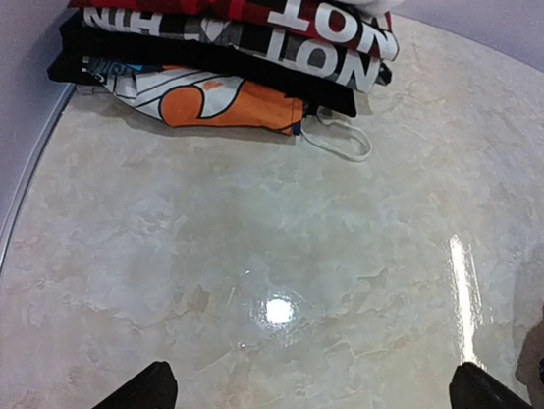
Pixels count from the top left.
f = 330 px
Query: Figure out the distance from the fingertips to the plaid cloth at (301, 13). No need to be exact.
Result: 0.23 m
